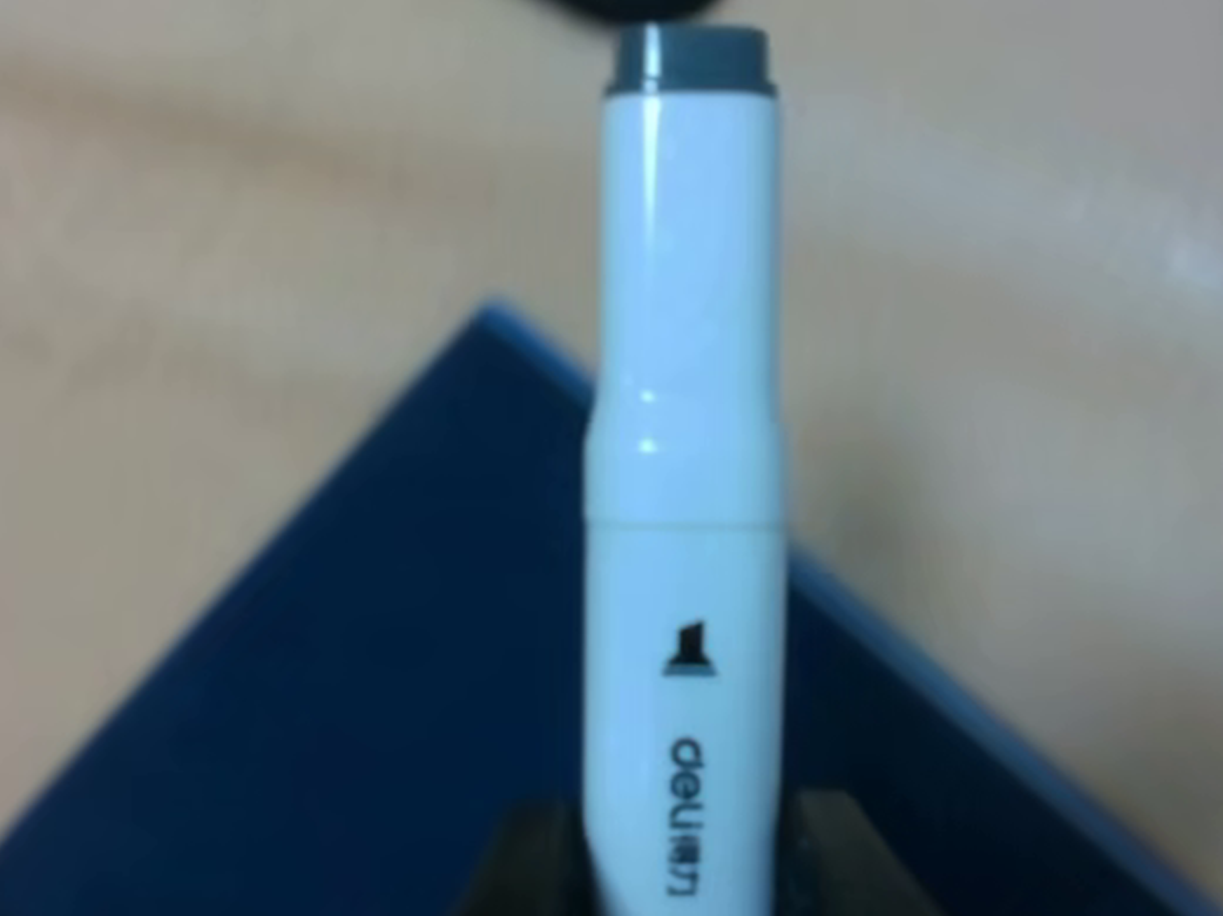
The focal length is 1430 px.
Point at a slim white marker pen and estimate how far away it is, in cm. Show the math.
Position in the image: (684, 494)
Opposite edges: (588, 562), (785, 562)
Apparent size = 785 - 588 = 197 px
Actual size: about 1.5 cm
Depth = focal length * actual size / apparent size = 1430 * 1.5 / 197 = 10.9 cm
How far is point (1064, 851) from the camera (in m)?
0.24
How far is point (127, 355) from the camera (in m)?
0.23
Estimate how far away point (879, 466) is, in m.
0.24
